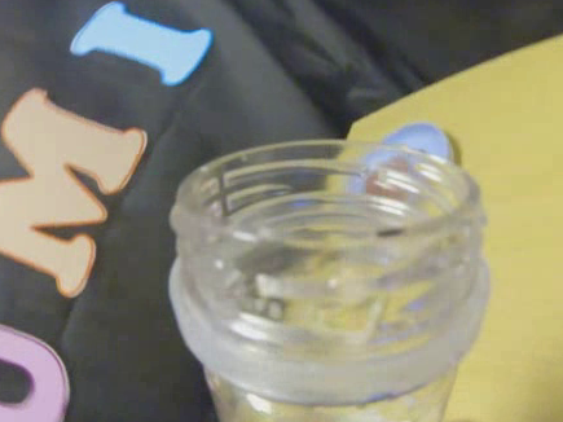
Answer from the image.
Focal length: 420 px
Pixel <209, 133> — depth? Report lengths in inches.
approx. 33.1 inches
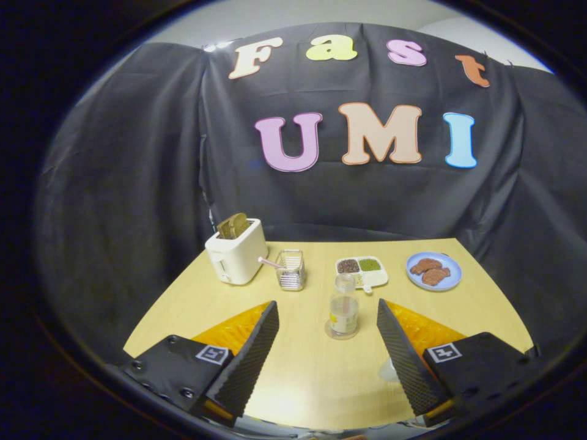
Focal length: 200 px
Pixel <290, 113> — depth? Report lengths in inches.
approx. 28.9 inches
